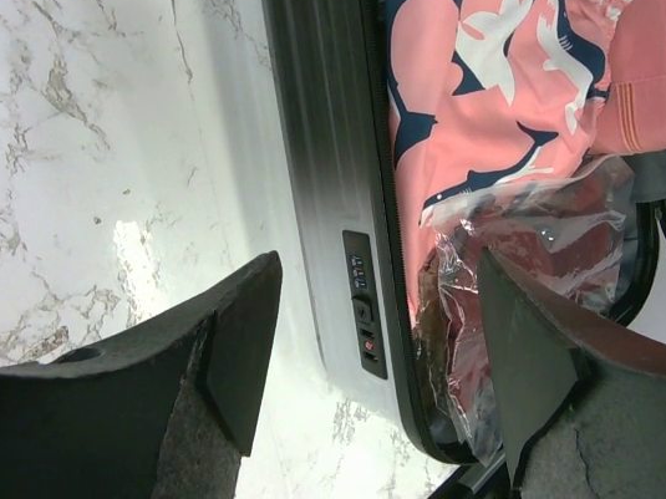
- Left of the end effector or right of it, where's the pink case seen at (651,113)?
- right
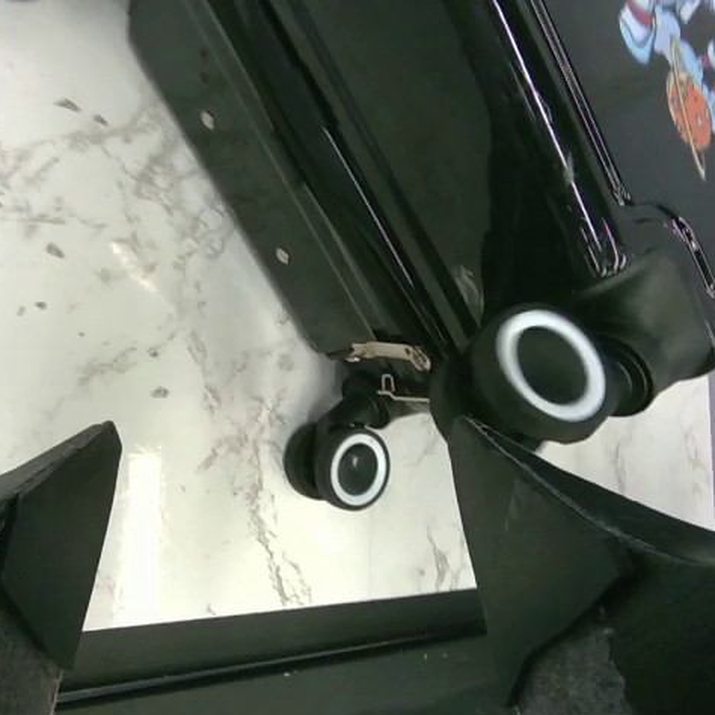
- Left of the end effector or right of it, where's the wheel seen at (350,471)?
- right
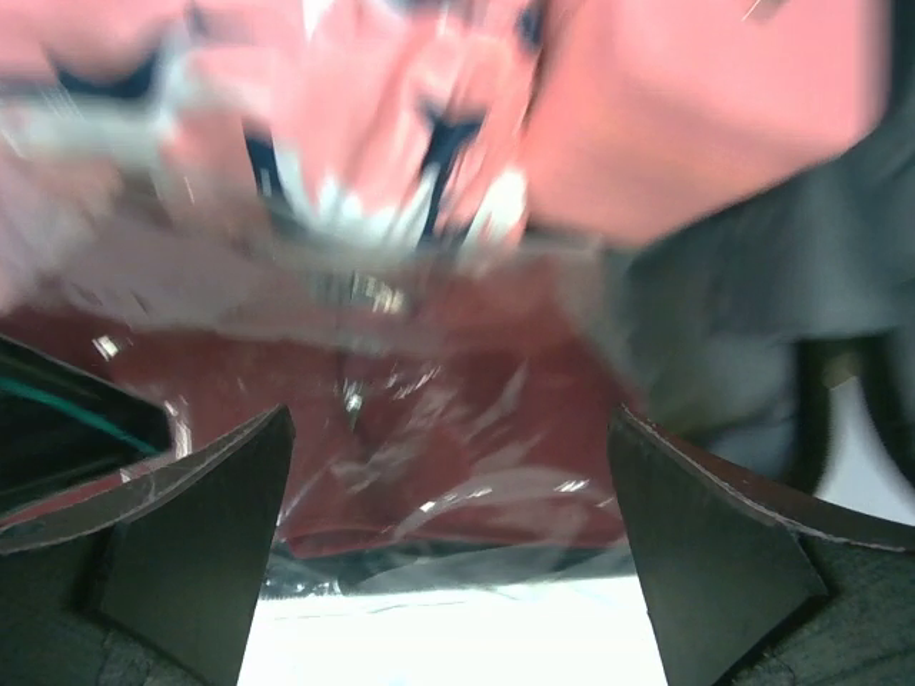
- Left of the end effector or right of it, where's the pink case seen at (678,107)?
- right
